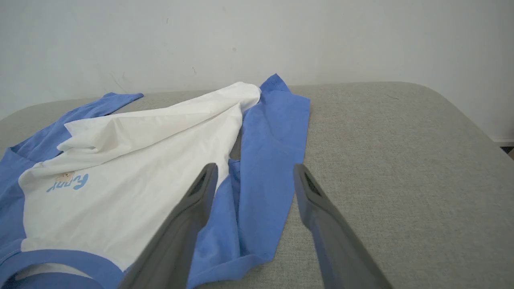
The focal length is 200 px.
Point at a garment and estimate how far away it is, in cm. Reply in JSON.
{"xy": [104, 192], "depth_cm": 24.3}
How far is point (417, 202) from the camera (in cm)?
20.1
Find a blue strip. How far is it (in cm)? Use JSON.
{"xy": [239, 234], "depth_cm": 18.7}
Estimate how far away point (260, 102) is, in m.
0.348
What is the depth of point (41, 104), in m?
0.498
